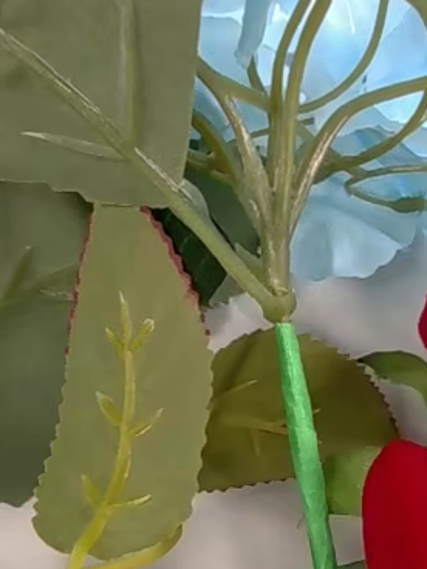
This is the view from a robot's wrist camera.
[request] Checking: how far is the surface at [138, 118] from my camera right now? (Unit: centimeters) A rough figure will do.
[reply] ~9 centimeters.
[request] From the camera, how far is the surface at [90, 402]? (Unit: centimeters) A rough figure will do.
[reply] ~10 centimeters.
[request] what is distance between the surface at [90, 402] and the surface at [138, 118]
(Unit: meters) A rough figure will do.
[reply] ~0.04 meters.
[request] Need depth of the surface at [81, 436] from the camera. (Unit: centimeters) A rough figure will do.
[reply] ~10 centimeters.
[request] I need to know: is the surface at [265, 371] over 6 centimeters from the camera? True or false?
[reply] True.
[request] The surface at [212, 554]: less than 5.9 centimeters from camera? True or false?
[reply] False.
